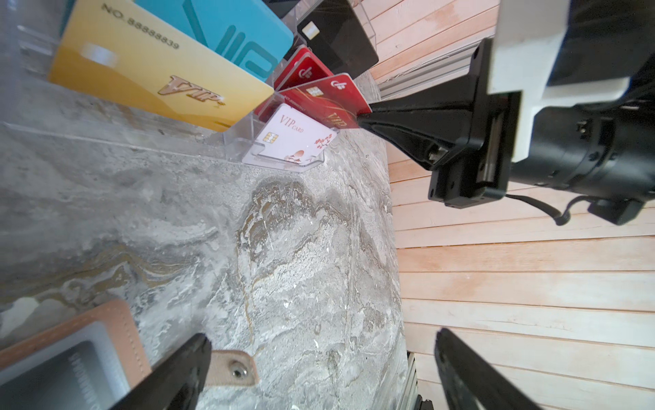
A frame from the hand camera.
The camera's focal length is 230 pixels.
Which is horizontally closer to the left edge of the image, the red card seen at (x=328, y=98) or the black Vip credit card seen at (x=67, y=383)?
The black Vip credit card.
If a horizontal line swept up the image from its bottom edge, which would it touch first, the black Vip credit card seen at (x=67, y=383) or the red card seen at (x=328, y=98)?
The black Vip credit card.
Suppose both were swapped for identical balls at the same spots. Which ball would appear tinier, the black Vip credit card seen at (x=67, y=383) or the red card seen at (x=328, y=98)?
The red card.
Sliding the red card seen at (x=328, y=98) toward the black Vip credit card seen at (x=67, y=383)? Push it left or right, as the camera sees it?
Left.
